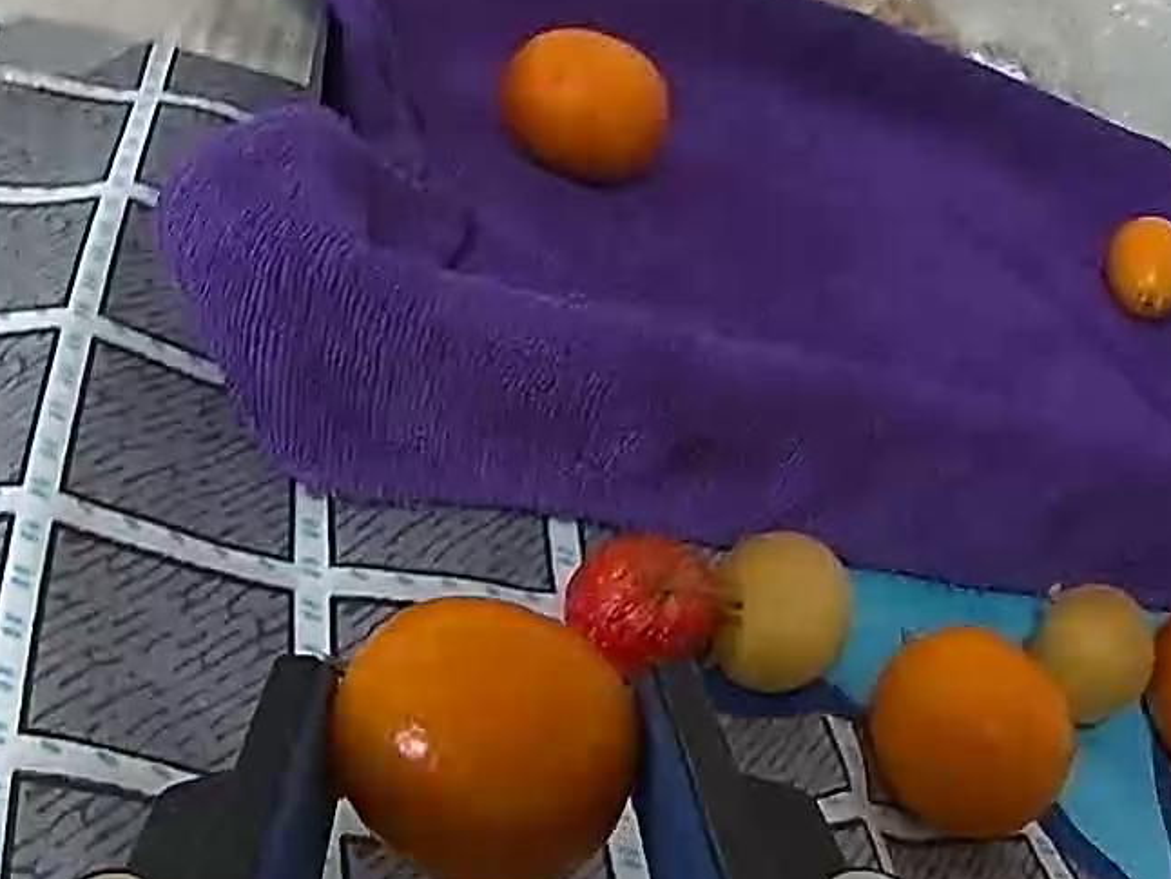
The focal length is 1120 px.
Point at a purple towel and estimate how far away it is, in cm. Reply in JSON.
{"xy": [847, 321], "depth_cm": 25.3}
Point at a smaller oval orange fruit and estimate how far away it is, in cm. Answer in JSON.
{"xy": [586, 100], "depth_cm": 24.6}
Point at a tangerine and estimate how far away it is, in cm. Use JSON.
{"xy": [484, 738], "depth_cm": 10.0}
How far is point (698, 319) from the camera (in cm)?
23.3
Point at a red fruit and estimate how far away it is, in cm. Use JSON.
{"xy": [646, 600], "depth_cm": 15.9}
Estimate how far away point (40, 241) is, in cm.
19.1
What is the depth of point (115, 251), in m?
0.192
